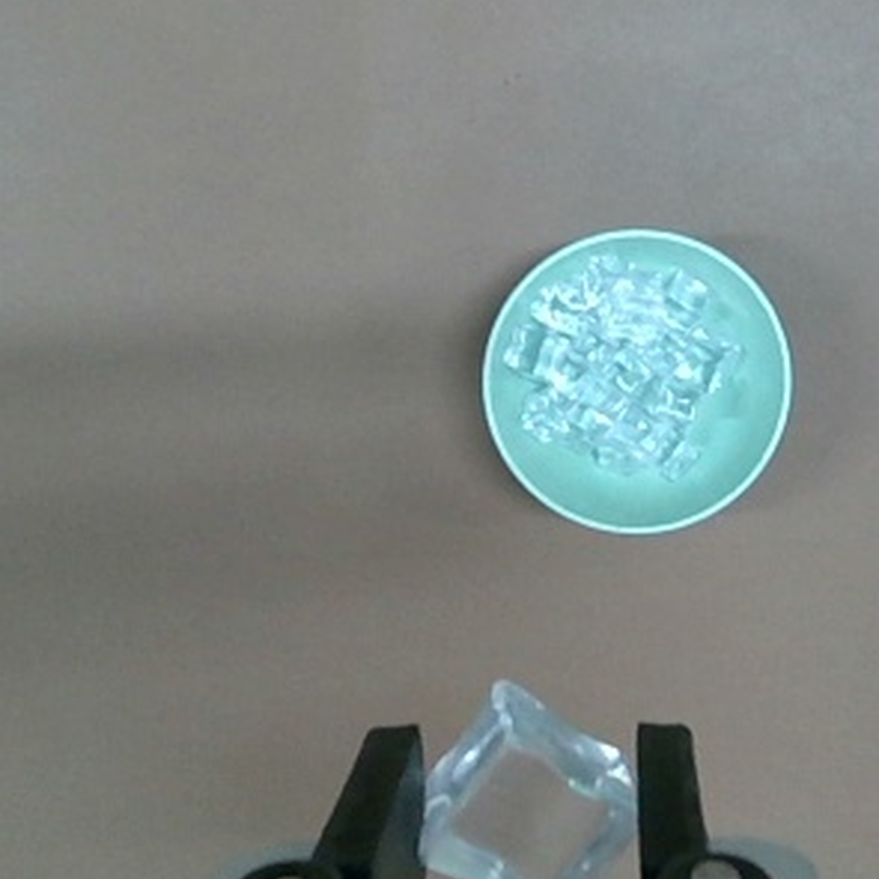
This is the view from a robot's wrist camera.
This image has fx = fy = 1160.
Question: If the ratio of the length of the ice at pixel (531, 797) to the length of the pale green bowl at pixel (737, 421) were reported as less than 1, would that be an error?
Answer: no

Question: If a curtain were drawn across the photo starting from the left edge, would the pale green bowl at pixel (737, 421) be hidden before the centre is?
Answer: no

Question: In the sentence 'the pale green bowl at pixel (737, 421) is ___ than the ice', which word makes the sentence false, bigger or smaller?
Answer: smaller

